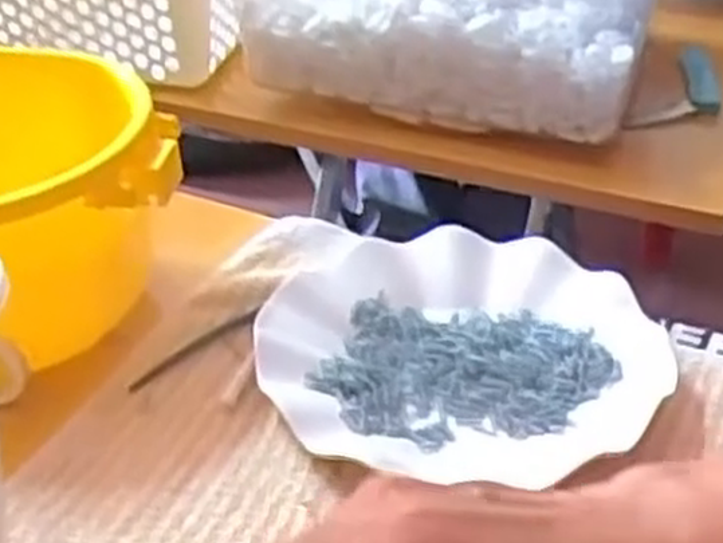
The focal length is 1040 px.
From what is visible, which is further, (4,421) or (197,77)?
(197,77)

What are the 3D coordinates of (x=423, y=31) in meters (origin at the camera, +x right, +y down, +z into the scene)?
(0.040, -0.150, 0.667)

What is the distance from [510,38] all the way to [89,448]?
35.9 centimetres

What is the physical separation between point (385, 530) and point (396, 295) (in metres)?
0.28

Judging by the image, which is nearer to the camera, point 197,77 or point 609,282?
point 609,282

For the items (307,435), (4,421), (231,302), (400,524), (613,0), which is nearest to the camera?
(400,524)

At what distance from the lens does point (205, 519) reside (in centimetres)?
42.1

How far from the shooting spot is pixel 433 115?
70.4 centimetres

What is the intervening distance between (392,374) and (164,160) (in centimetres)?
14.2

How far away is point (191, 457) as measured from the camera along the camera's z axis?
1.481 ft

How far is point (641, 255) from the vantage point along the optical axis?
4.646 feet

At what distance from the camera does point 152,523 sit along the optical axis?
16.51 inches

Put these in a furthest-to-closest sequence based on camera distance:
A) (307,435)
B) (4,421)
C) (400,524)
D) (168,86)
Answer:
(168,86), (4,421), (307,435), (400,524)

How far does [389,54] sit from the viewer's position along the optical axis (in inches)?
27.01

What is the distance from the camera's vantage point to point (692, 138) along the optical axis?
717mm

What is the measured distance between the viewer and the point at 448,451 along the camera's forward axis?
1.455ft

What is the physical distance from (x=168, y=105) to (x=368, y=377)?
0.37 meters

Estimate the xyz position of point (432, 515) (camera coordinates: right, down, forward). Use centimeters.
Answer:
(1.8, 6.1, 25.7)

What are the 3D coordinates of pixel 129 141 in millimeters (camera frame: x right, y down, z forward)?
(-101, -56, 475)

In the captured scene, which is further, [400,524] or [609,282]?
[609,282]

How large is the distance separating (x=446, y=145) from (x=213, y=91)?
195 millimetres

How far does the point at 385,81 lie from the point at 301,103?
0.06 meters

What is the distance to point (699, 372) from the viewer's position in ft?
1.62
